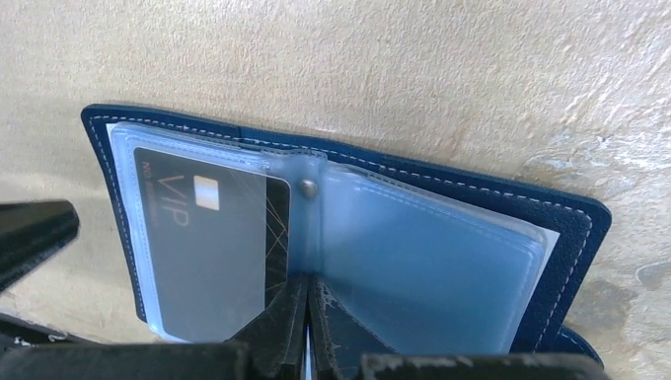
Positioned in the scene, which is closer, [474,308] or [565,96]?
[565,96]

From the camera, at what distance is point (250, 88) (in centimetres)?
12.8

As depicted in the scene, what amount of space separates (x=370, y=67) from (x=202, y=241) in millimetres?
81

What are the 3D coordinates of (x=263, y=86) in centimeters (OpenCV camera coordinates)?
(-2.1, -3.0, 12.6)

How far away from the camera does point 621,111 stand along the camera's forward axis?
10.2cm

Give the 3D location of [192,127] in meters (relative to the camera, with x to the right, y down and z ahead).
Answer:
(-0.046, -0.020, 0.137)

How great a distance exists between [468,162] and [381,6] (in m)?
0.046

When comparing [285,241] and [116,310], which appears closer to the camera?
[285,241]

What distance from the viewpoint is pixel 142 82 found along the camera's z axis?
138 millimetres

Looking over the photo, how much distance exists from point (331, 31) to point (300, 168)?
0.038 meters

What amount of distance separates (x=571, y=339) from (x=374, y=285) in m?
0.061

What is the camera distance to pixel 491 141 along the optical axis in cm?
11.4

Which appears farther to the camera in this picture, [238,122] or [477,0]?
[238,122]

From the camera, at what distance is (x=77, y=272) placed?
0.197 metres

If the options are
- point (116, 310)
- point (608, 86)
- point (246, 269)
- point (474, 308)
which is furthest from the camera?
point (116, 310)

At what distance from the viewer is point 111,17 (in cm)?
13.2

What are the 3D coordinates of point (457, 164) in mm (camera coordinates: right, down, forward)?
(33, -7, 119)

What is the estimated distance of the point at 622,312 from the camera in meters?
0.123

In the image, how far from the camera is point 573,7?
0.317 feet

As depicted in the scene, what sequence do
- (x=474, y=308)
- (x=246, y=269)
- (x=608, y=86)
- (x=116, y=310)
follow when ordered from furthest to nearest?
(x=116, y=310), (x=246, y=269), (x=474, y=308), (x=608, y=86)

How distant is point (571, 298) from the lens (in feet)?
0.395

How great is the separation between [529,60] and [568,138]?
22 mm

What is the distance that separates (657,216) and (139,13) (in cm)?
15.3
